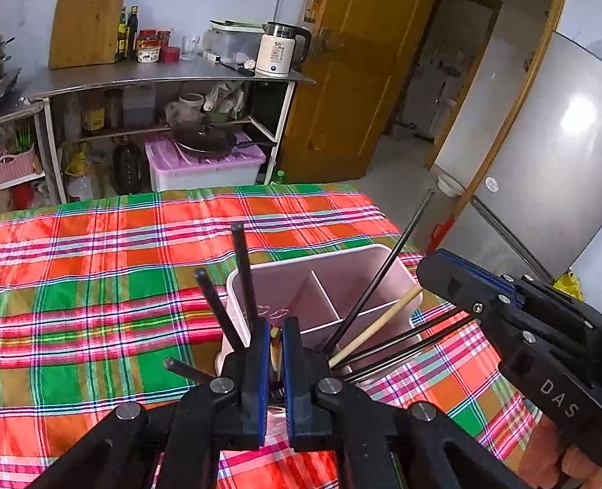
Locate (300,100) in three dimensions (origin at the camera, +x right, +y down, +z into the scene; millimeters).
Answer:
(9, -729, 1407)

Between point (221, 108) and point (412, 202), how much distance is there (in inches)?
61.21

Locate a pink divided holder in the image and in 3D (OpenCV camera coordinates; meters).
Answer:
[320, 292], at (0.016, 0.037, 0.233)

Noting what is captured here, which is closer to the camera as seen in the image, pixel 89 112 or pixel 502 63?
pixel 89 112

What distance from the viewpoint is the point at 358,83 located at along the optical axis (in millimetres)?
1534

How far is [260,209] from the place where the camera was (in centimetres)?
48.3

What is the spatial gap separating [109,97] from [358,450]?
1.48m

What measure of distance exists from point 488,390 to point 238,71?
1304mm

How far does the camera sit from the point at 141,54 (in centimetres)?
98.7

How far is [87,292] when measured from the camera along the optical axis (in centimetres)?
27.6

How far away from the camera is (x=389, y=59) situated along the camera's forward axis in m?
1.52

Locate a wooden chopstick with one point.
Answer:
(276, 348)

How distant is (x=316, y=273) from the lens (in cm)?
23.9

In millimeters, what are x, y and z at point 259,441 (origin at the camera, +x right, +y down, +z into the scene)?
(-10, 51, 67)

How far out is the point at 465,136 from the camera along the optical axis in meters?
2.50

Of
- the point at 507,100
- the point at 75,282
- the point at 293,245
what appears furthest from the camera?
the point at 507,100

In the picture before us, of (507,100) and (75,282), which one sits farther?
(507,100)

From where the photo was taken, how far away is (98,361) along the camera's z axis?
0.751 ft

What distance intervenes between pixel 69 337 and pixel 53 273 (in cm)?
10.2
